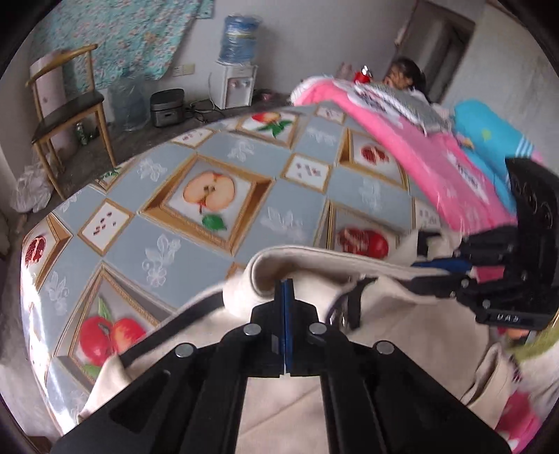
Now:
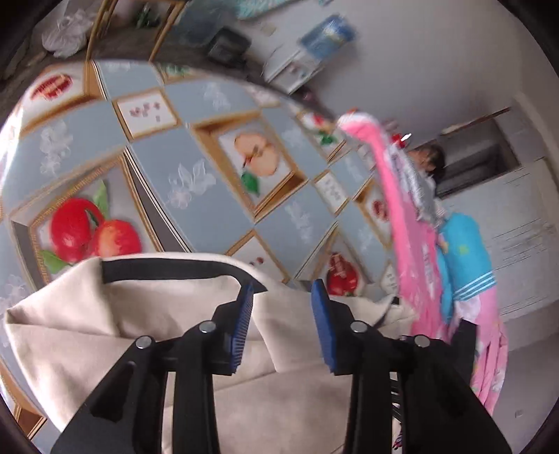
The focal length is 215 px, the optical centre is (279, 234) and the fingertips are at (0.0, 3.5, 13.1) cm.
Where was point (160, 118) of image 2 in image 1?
[115, 222]
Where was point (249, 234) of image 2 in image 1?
[232, 269]
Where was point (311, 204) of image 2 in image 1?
[289, 199]
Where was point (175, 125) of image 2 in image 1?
[129, 219]
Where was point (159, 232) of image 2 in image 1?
[152, 311]
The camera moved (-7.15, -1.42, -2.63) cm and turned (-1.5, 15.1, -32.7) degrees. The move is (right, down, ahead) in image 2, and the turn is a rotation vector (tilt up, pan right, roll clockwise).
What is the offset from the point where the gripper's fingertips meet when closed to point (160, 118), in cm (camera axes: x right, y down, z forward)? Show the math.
Match in image 1: (115, 222)
Lens distortion: too large to triangulate
Depth by eye ≈ 16.6 cm
Right of the camera ≈ -11.8 cm
Down from the camera ≈ -11.5 cm
Offset = (right, down, depth) - fingertips = (-11.8, -11.5, 16.6) - (0.0, 3.5, 13.1) = (-11.8, -15.0, 3.5) cm
Would closing now pinch that exact spot? no
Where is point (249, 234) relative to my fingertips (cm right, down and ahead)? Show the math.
Match in image 1: (232, 269)
Lens distortion: small
With the camera's turn undone = (232, 269) rotated by (1.5, -15.1, 32.7) degrees = (159, 216)
Parallax in x = 159 - 249 = -90 px
Pixels from centre = 159 - 279 = -120 px
Depth = (focal length · move right - pixels from centre · move ahead) / parallax = (215 · (-7.15) - (-120) · (-2.63)) / (-90) = (-1537.25 - 315.6) / (-90) = -1852.85 / (-90) = 20.6 cm
Right of the camera = (x - centre x) · depth / focal length = (249 - 279) · 20.6 / 215 = -2.9 cm
Down from the camera = (y - centre y) · depth / focal length = (234 - 234) · 20.6 / 215 = 0.0 cm
Offset = (right, down, depth) - fingertips = (-2.9, 0.0, 20.6) - (0.0, 3.5, 13.1) = (-2.9, -3.5, 7.5) cm
Would closing now pinch that exact spot? no
